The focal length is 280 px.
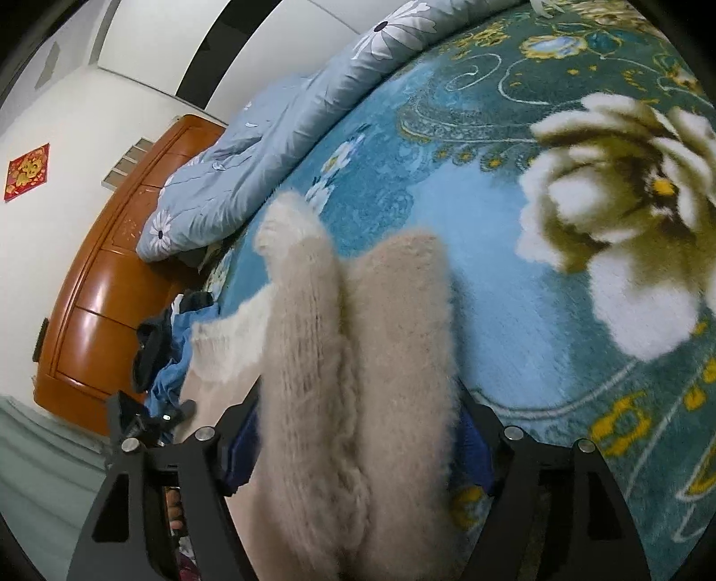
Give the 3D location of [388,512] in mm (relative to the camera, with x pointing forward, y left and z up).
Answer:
(69, -10, -67)

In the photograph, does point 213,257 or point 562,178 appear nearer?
point 562,178

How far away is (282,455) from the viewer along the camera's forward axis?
75 millimetres

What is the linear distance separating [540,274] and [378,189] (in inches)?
6.83

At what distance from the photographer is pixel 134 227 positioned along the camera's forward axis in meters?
0.848

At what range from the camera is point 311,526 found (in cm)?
6.3

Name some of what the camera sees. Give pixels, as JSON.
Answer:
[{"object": "grey-blue floral quilt", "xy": [286, 120]}, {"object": "wooden headboard", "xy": [102, 286]}]

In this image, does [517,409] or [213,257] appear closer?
[517,409]

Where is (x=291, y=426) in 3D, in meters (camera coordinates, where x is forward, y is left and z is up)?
(0.079, 0.021, -0.038)

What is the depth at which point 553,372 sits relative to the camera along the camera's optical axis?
82mm

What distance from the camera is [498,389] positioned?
0.098 m

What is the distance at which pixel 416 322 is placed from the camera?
0.321ft

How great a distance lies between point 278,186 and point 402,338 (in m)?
0.597

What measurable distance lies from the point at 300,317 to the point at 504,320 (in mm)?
85

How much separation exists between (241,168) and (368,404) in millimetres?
883

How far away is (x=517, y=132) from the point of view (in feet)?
0.424

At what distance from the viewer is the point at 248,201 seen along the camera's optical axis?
0.620 meters
